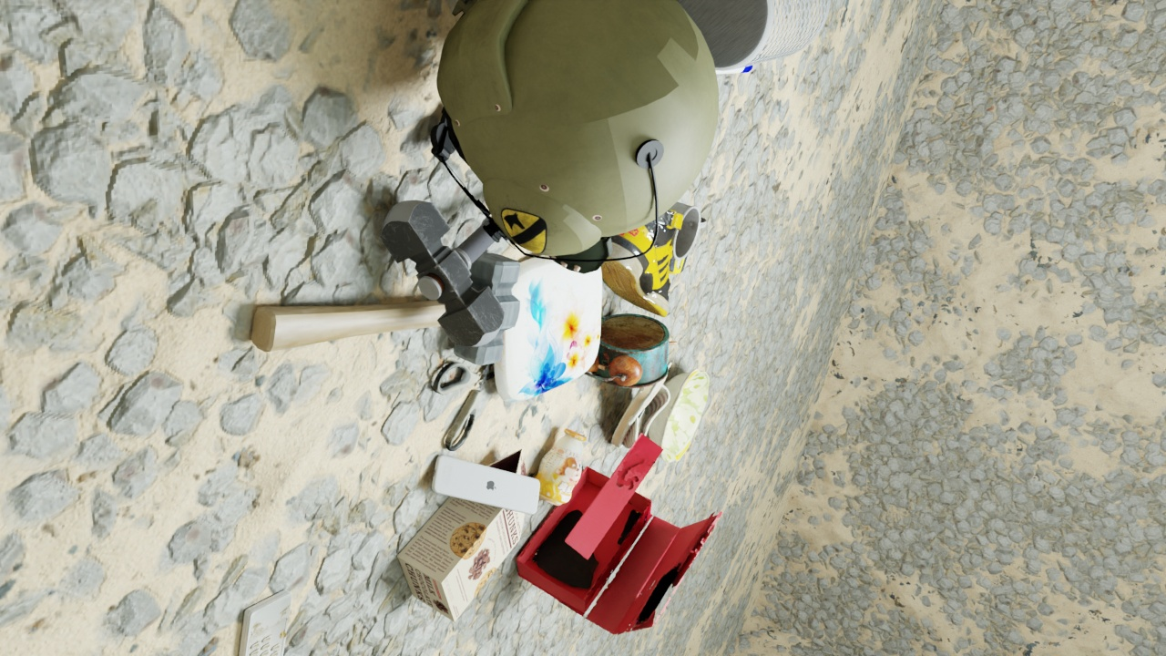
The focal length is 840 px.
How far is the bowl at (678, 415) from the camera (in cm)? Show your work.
Opposite edges: (700, 369), (664, 460)
True span parallel to the image plane ≈ 18.7 cm
Span in pixels = √((700 - 664)² + (460 - 369)²) = 98 px
Depth = focal length · true span / span in pixels = 840 · 18.7 / 98 = 160.3 cm
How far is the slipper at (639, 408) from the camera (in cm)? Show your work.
Opposite edges: (667, 369), (612, 443)
True span parallel to the image plane ≈ 15.1 cm
Span in pixels = √((667 - 612)² + (443 - 369)²) = 92 px
Depth = focal length · true span / span in pixels = 840 · 15.1 / 92 = 137.9 cm
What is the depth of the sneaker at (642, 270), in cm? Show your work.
Opposite edges: (671, 212), (656, 314)
True span parallel to the image plane ≈ 14.8 cm
Span in pixels = √((671 - 656)² + (314 - 212)²) = 103 px
Depth = focal length · true span / span in pixels = 840 · 14.8 / 103 = 120.7 cm
